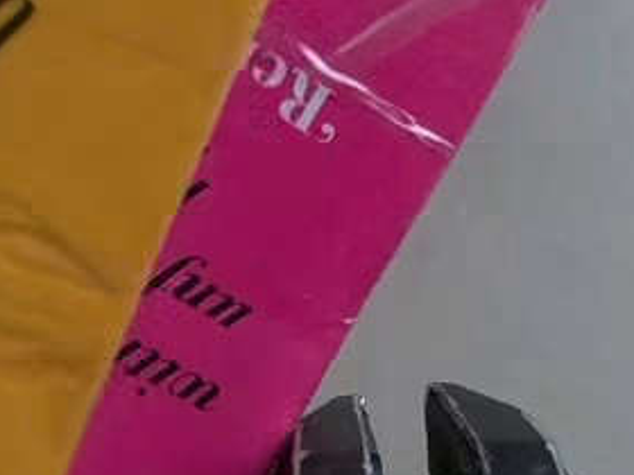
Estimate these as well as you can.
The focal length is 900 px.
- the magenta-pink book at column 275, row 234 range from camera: 0.089 meters
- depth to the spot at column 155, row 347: 0.084 meters
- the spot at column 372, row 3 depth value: 0.095 meters
